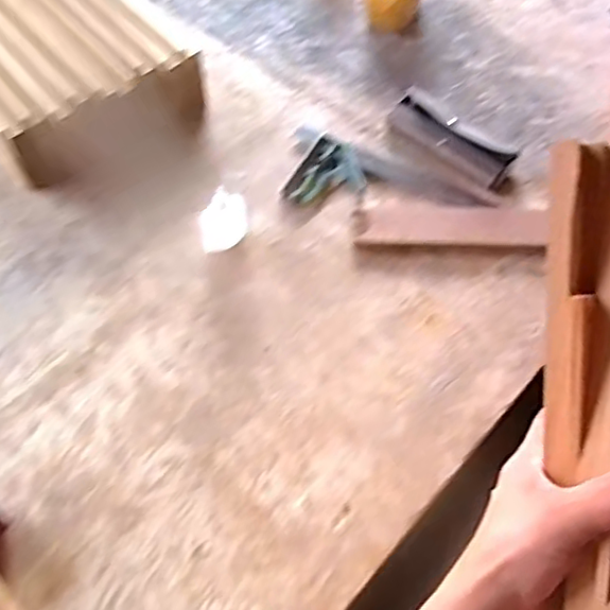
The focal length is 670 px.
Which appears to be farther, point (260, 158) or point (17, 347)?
point (260, 158)

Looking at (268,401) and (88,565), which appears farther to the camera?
(268,401)

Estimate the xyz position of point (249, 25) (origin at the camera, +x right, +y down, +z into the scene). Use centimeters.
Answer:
(-8.0, -40.5, 95.9)

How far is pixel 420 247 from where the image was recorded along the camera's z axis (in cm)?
75.0

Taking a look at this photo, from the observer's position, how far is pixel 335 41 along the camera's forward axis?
954 mm

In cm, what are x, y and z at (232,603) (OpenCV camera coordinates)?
(-6.3, 25.8, 58.8)

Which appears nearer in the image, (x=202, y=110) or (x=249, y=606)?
(x=249, y=606)

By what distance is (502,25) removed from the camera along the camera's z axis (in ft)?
3.15

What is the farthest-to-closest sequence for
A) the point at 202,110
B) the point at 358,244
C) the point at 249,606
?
the point at 202,110, the point at 358,244, the point at 249,606

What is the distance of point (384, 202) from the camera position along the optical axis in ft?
2.56

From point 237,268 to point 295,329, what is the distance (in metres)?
0.10

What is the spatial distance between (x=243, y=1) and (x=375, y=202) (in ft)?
1.38

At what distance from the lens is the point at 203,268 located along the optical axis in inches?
29.54

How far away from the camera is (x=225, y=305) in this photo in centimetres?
73.0

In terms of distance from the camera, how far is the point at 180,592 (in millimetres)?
591

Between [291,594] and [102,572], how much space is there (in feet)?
0.55

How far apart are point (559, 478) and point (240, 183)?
0.53 meters

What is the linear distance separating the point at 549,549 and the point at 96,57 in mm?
709

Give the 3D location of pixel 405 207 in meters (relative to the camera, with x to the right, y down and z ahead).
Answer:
(0.115, -0.112, 0.769)

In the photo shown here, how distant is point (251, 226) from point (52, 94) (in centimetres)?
27.7

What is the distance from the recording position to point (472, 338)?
710mm

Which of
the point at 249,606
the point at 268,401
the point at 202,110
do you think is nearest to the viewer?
the point at 249,606

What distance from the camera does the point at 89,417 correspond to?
2.195ft
